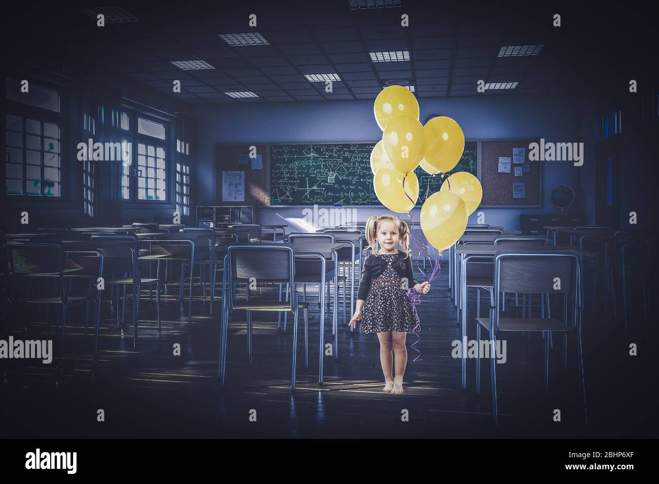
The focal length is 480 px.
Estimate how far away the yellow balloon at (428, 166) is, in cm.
417.6
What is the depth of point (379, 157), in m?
4.363
